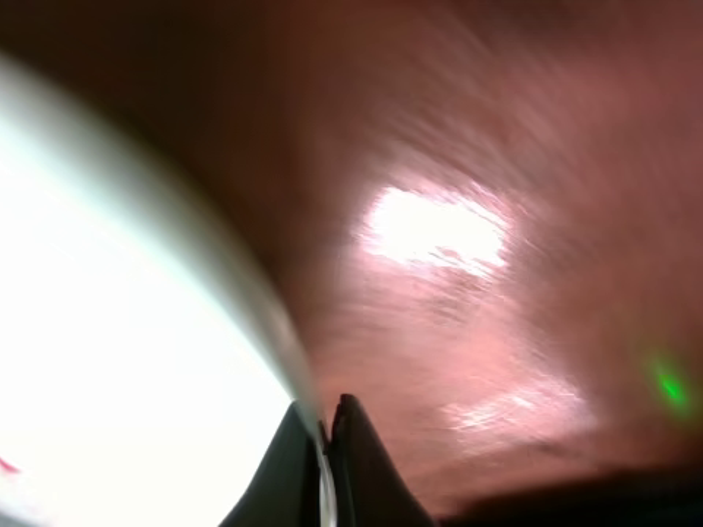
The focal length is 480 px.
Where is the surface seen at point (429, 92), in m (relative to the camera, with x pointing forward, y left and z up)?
(0.101, -0.016, 0.036)

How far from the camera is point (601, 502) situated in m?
0.184

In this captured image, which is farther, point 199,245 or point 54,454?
point 54,454

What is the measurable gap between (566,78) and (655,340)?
0.266 ft

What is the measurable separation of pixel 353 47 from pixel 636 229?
79 millimetres

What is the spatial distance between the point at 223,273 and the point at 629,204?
10.1 cm

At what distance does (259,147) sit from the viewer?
10.8cm

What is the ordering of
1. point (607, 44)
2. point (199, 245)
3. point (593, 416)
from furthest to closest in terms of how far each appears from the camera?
point (593, 416) > point (199, 245) > point (607, 44)

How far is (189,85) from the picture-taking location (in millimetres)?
101

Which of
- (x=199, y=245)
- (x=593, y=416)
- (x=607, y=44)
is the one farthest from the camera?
(x=593, y=416)

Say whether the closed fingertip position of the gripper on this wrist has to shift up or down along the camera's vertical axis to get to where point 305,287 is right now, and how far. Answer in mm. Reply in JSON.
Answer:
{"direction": "up", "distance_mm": 28}

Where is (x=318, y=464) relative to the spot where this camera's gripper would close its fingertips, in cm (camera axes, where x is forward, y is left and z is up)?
(-2.4, -0.3, 0.4)

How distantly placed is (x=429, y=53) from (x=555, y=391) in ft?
0.356

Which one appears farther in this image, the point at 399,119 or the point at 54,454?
the point at 54,454

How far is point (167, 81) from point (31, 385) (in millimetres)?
109

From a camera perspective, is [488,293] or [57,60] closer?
[57,60]

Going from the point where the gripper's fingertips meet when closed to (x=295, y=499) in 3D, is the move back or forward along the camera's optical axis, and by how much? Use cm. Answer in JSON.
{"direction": "back", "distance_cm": 3.3}

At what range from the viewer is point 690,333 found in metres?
0.136

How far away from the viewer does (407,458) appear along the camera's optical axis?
174 millimetres

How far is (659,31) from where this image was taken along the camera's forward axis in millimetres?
94

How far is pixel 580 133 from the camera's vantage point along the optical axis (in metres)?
0.105

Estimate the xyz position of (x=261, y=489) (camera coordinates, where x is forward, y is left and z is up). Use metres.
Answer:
(0.064, 0.012, -0.031)

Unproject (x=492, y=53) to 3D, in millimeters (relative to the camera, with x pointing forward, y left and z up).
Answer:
(96, -28, 42)

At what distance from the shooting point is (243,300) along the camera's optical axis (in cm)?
13.3

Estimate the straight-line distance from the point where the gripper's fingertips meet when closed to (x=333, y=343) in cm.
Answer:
4.9

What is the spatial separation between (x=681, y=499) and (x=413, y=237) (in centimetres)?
15.0

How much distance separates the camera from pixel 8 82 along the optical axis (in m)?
0.100
